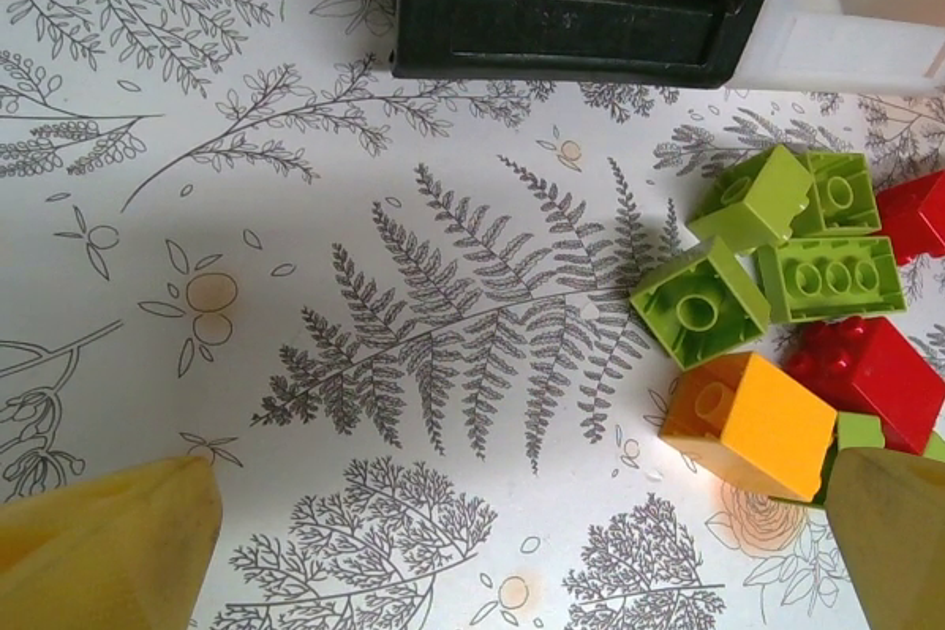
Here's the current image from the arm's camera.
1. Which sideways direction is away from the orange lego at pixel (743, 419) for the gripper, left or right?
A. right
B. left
B.
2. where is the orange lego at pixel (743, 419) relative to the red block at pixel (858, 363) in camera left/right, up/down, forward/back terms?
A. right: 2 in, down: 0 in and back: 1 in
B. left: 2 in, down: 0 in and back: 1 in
B.
